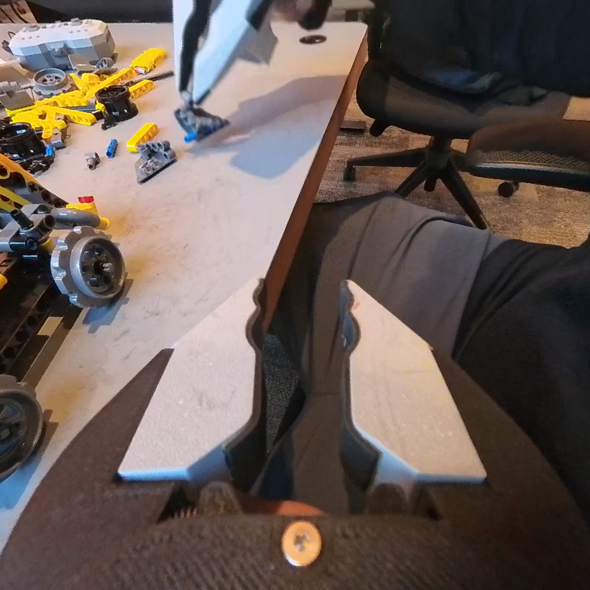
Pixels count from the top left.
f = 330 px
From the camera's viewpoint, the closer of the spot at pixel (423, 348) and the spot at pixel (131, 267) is the spot at pixel (423, 348).
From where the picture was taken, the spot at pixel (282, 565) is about five centimetres away.
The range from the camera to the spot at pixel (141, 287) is nineteen centimetres.
